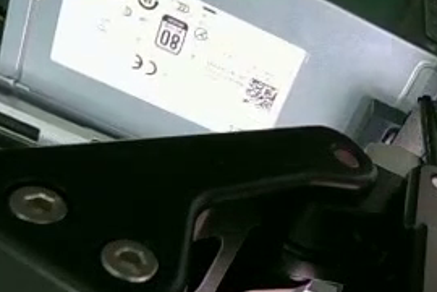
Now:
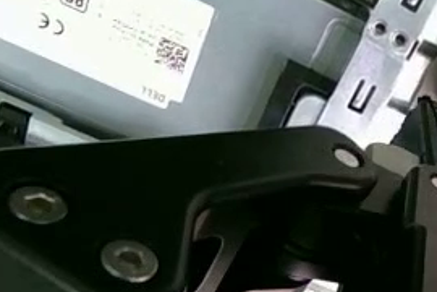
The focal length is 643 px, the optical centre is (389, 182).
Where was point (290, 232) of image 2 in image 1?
on the gripper
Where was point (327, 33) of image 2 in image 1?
[414, 75]
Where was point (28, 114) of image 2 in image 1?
hidden
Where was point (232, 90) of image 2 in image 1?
hidden
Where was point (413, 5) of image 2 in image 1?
out of view
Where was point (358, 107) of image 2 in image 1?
out of view
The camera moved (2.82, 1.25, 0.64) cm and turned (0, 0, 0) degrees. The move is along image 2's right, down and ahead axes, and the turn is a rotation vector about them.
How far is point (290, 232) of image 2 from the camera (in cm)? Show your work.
In image 1: it moves with the camera, so can't triangulate
Depth ≈ 11.1 cm
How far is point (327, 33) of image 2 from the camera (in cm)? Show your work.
In image 1: (414, 75)
Lens distortion: small
Corrected for the turn = (414, 75) rotated by (0, 0, 0) degrees = (414, 75)
Shift in x = 414 − 327 = 87 px
Pixels from centre = 414 − 389 = 25 px
Depth = (focal length × move right − pixels from centre × move ahead) / shift = (643 × 2.82 − 25 × 0.64) / 87 = (1813.26 − 16) / 87 = 1797.26 / 87 = 20.7 cm
